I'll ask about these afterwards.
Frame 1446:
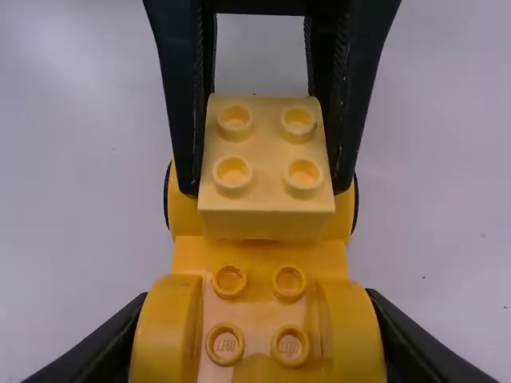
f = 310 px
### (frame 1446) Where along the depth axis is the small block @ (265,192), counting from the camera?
Roughly 7.5 centimetres.

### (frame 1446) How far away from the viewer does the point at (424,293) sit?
Depth: 11.3 centimetres.

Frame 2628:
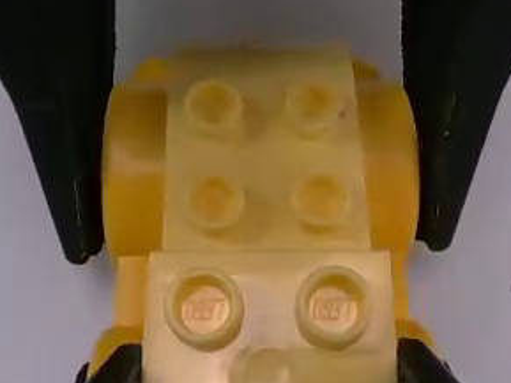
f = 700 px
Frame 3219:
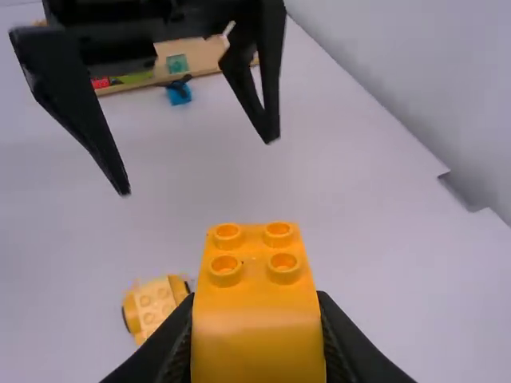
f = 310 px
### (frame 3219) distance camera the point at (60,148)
Roughly 41.5 centimetres from the viewpoint.

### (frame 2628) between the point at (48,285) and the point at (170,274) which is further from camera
Probably the point at (48,285).

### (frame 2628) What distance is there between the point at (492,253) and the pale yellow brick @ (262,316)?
Best guess: 7.2 centimetres.

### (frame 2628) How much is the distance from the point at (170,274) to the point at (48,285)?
~5.5 centimetres

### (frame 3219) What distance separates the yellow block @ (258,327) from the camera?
It's about 7.3 centimetres away.

